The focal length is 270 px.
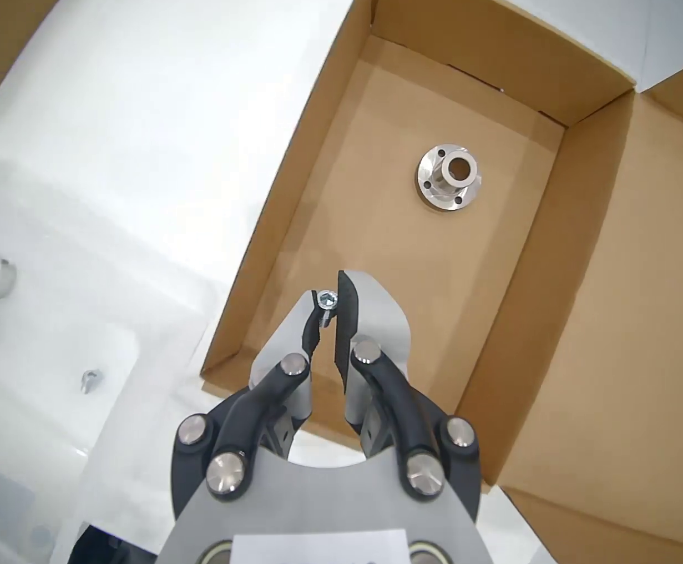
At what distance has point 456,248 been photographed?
0.749 ft

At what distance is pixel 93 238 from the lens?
8.68 inches

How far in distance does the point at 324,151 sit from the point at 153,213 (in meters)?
0.16

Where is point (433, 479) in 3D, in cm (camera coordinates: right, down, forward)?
(1.9, 4.1, 5.5)

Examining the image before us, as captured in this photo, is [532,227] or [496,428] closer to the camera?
[496,428]

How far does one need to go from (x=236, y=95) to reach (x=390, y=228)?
18.2 centimetres

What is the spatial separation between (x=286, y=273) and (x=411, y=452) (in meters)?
0.18

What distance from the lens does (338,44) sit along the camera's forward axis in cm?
17.1

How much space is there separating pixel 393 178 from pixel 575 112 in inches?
6.70

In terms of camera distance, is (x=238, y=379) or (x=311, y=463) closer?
(x=238, y=379)

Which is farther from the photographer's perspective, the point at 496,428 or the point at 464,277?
the point at 464,277

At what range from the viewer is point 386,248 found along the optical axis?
0.23 meters

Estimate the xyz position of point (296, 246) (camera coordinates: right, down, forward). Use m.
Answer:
(-0.039, -0.029, 0.224)

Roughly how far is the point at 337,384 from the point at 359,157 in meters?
0.19

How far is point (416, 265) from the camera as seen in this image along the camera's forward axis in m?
0.23

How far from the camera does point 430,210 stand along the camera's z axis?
22.6cm

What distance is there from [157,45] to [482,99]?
30.3cm

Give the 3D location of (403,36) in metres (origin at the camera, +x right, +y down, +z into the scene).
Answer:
(0.053, -0.212, 0.214)

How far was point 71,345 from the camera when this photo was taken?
22.0 cm

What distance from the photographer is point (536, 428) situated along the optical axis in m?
0.17

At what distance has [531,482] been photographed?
17.0cm
